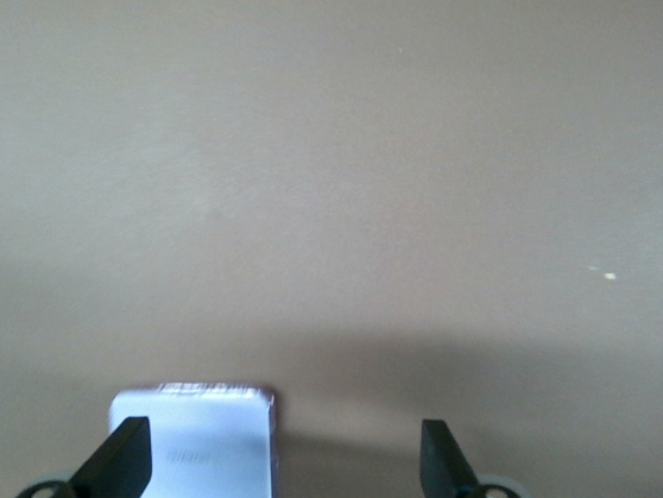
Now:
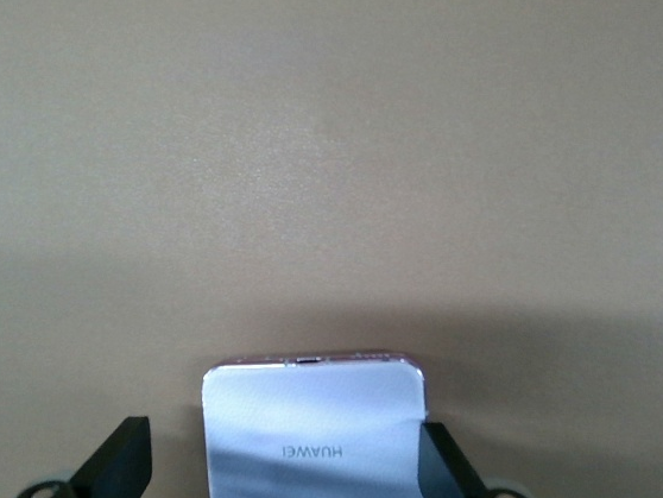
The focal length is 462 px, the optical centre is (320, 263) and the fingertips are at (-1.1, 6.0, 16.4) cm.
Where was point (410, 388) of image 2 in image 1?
[259, 414]
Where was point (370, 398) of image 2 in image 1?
[229, 421]
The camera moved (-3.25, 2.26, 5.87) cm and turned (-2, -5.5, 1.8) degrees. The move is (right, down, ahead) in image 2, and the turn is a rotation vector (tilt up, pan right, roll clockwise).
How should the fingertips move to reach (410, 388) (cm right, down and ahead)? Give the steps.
Match in image 1: (259, 414)
Lens distortion: small
With the camera's turn undone = (259, 414) rotated by (2, 5.5, -1.8) degrees = (309, 396)
Parallax in x = 309 - 410 = -101 px
Pixels from centre = 309 - 320 = -11 px
Depth = (focal length × move right - pixels from centre × move ahead) / parallax = (462 × (-3.25) - (-11) × 5.87) / (-101) = (-1501.5 - (-64.57)) / (-101) = -1436.93 / (-101) = 14.2 cm
Right of the camera = (x - centre x) × depth / focal length = (410 - 320) × 14.2 / 462 = 2.8 cm
Down from the camera = (y - centre y) × depth / focal length = (388 - 263) × 14.2 / 462 = 3.8 cm
From the fingertips = (right, down, depth) - fingertips = (2.8, 3.8, 14.2) - (-1.1, 6.0, 16.4) = (3.9, -2.2, -2.2) cm
Between the fingers? no
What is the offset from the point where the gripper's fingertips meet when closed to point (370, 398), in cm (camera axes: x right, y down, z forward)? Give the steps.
Match in image 1: (229, 421)
Lens distortion: small
With the camera's turn undone = (229, 421) rotated by (2, 5.5, -1.8) degrees = (280, 403)
Parallax in x = 280 - 370 = -90 px
Pixels from centre = 280 - 320 = -40 px
Depth = (focal length × move right - pixels from centre × move ahead) / parallax = (462 × (-3.25) - (-40) × 5.87) / (-90) = (-1501.5 - (-234.8)) / (-90) = -1266.7 / (-90) = 14.1 cm
Right of the camera = (x - centre x) × depth / focal length = (370 - 320) × 14.1 / 462 = 1.5 cm
Down from the camera = (y - centre y) × depth / focal length = (398 - 263) × 14.1 / 462 = 4.1 cm
From the fingertips = (right, down, depth) - fingertips = (1.5, 4.1, 14.1) - (-1.1, 6.0, 16.4) = (2.6, -1.9, -2.3) cm
Between the fingers? no
